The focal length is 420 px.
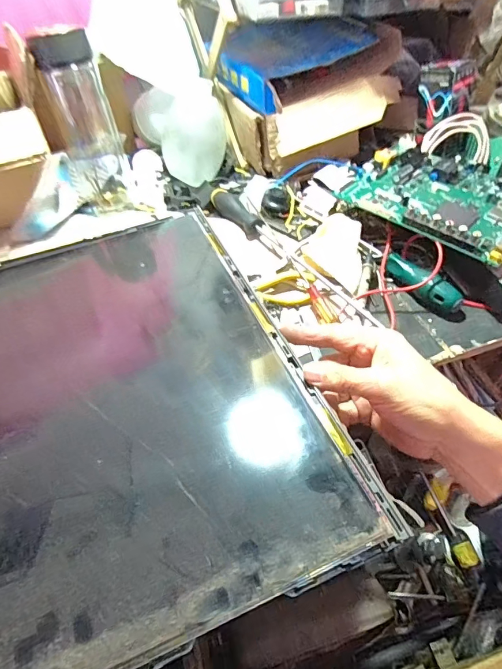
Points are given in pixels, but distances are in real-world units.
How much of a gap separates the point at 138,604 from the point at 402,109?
28.07 inches

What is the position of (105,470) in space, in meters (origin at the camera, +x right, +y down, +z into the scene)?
(-0.104, 0.098, 0.298)

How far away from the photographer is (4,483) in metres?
0.294

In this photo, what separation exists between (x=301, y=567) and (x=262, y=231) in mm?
380

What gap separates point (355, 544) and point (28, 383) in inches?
31.26

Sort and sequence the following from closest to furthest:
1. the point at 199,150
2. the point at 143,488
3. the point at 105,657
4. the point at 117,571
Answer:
the point at 105,657 → the point at 117,571 → the point at 143,488 → the point at 199,150

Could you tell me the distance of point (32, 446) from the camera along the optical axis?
1.036ft

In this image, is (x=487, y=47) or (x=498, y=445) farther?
(x=487, y=47)

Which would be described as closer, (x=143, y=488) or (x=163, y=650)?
(x=163, y=650)

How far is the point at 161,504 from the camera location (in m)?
0.278

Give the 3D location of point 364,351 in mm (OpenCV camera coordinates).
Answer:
(93, 14, 340)

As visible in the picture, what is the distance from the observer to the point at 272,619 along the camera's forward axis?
39.2 centimetres

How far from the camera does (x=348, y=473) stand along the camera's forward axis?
0.285 meters

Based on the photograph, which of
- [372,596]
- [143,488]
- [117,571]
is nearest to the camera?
[117,571]

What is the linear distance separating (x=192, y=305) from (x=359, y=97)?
77.8 cm

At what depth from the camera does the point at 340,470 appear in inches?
11.26

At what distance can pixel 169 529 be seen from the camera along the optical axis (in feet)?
0.876

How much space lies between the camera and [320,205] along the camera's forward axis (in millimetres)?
501

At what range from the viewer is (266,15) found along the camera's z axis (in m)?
0.478

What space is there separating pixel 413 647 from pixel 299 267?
1.302 feet

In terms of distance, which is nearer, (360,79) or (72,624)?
(72,624)

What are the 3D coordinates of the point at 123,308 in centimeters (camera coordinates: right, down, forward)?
(-32.9, -6.6, 107.5)

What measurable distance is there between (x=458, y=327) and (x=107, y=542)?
37.6cm
